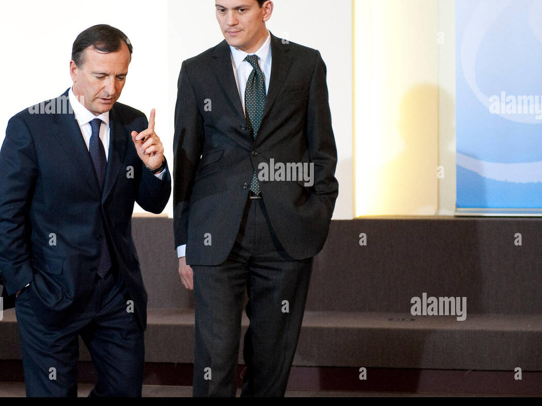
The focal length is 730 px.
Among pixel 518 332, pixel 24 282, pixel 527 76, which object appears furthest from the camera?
pixel 527 76

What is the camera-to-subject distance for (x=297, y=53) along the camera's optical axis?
262cm

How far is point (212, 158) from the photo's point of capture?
2.54 meters

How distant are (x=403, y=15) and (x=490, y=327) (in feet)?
6.76

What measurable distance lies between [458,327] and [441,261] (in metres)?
0.51

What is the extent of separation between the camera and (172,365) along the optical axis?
415 cm

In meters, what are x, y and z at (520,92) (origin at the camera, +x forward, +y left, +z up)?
(4.61, -1.59, 0.71)

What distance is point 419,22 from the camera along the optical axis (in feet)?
15.3

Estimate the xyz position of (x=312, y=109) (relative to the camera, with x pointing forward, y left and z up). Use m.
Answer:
(2.59, -0.15, 0.33)

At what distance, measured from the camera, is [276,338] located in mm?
2537

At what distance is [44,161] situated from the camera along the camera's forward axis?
2364 mm

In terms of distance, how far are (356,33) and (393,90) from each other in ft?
1.45

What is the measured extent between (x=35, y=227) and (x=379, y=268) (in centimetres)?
244

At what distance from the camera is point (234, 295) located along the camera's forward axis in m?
2.50

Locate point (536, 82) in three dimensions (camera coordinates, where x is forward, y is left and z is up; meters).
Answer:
(4.58, -1.68, 0.77)

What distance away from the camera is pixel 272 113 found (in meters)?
2.53

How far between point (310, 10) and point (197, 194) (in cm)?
217

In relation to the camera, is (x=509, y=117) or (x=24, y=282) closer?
(x=24, y=282)

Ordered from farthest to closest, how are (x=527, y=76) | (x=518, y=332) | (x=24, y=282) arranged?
(x=527, y=76)
(x=518, y=332)
(x=24, y=282)

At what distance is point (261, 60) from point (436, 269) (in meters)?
2.20

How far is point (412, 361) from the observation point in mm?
3916

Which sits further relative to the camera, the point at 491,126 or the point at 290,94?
the point at 491,126

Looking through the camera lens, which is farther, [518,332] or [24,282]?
[518,332]
